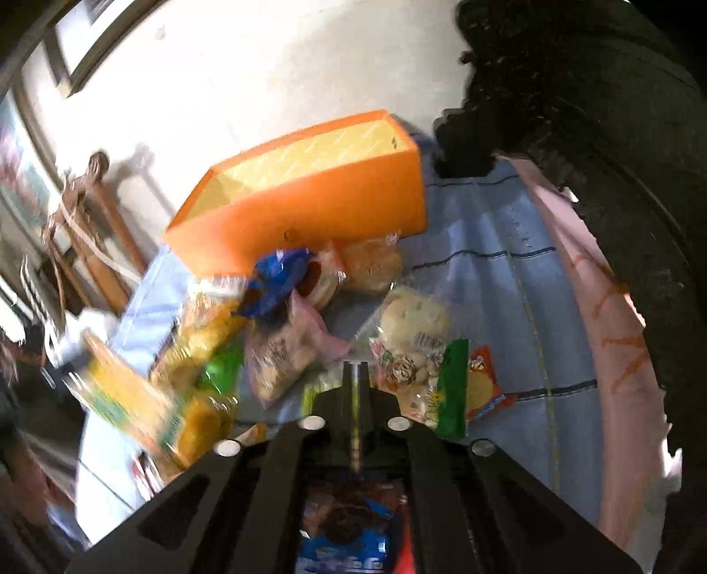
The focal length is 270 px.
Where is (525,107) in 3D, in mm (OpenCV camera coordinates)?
(266, -299, 283)

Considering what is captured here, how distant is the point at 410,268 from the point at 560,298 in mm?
178

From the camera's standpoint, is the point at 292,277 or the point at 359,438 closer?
the point at 359,438

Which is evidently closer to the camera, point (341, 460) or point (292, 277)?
point (341, 460)

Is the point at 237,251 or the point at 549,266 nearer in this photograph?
the point at 549,266

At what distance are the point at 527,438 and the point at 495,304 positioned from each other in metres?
0.137

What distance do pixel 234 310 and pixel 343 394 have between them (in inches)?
7.32

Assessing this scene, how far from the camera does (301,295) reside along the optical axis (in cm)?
27.7

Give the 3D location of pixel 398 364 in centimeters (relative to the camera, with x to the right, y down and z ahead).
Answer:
(3.2, 4.9, 19.8)

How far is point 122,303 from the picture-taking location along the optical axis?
633 millimetres

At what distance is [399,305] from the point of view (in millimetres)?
231

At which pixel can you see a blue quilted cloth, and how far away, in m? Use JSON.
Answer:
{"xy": [495, 283], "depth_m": 0.268}

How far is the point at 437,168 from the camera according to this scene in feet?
1.366

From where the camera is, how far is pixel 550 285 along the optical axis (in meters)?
0.247

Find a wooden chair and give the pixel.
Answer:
(88, 229)

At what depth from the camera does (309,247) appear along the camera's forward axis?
33.8cm

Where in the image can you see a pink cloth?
(609, 336)

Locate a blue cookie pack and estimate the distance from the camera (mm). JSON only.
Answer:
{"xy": [348, 529], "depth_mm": 138}

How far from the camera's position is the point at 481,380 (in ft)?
0.648

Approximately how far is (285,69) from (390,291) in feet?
1.452

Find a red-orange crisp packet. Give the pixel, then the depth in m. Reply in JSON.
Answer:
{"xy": [484, 389], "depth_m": 0.193}

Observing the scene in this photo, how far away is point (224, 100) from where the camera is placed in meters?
0.387
